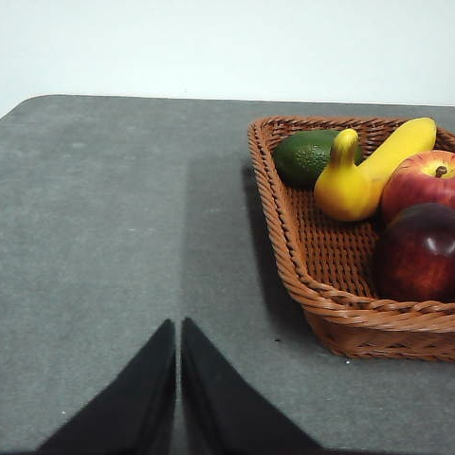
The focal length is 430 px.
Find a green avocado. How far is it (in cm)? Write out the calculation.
Pixel: (300, 156)
Opposite edges: (306, 131), (306, 186)
Size in pixels = 186 − 131 = 55 px
Real size ≈ 5.3 cm
Distance = focal length × real size / size in pixels = 430 × 5.3 / 55 = 41.4 cm
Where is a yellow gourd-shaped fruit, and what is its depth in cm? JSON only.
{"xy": [347, 189], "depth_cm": 31.9}
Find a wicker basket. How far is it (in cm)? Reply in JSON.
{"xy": [321, 253], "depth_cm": 33.5}
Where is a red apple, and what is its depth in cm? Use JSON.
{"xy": [433, 175], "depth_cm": 31.7}
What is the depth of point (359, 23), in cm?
64.2
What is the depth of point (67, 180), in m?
0.454
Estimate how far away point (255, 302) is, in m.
0.302
